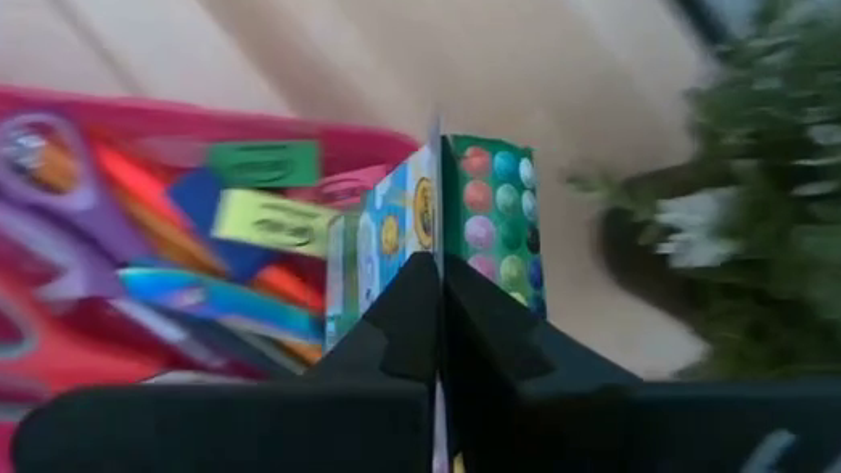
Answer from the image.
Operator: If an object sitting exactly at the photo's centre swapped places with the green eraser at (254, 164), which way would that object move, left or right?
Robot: left
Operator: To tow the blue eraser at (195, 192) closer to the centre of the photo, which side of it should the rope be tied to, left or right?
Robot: right
